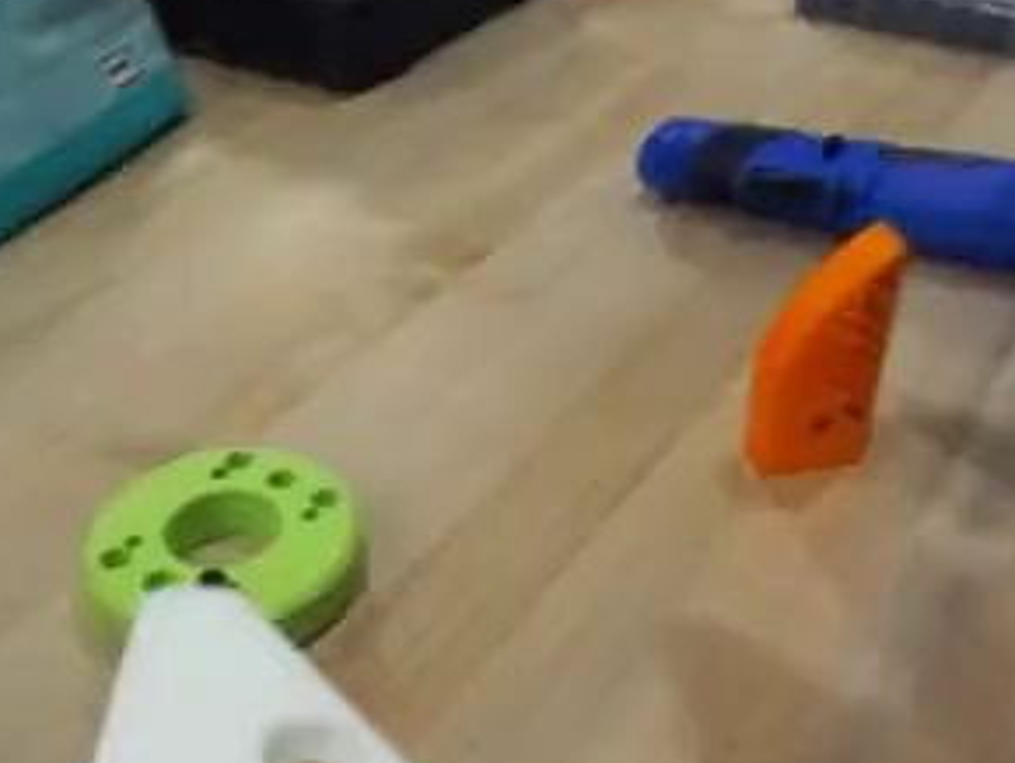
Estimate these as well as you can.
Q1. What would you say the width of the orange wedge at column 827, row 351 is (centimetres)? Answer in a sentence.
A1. The orange wedge at column 827, row 351 has a width of 4.1 cm.

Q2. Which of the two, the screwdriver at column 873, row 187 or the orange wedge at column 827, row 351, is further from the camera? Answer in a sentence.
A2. Between the orange wedge at column 827, row 351 and the screwdriver at column 873, row 187, the one that lies farther from the camera is the screwdriver.

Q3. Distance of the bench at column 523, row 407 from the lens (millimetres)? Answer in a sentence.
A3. The bench at column 523, row 407 sits 492 mm from the camera.

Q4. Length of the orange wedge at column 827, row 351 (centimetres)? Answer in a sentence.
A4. The longest measurement of the orange wedge at column 827, row 351 is around 8.5 cm.

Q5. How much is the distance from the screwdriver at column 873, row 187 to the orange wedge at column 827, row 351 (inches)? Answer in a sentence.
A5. The estimated distance from the orange wedge at column 827, row 351 to the screwdriver at column 873, row 187 is 6.5 in.

